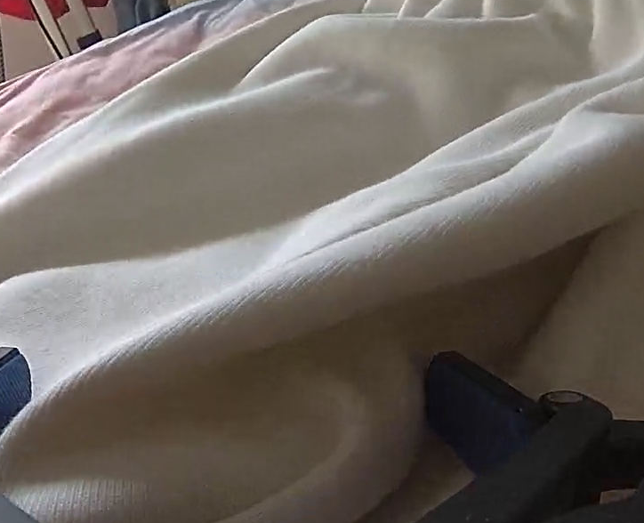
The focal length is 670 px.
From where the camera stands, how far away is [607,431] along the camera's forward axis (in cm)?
9.2

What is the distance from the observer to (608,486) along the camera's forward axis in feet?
0.302

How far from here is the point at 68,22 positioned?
3.817ft

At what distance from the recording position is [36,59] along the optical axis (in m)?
1.461

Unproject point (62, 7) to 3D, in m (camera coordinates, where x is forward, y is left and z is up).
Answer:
(1.142, 0.496, 0.491)

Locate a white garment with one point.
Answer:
[313,151]

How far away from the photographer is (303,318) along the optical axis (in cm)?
11.0

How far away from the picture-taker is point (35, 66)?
4.811ft

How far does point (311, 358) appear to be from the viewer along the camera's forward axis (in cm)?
11.8

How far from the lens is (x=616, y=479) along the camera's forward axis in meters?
0.092
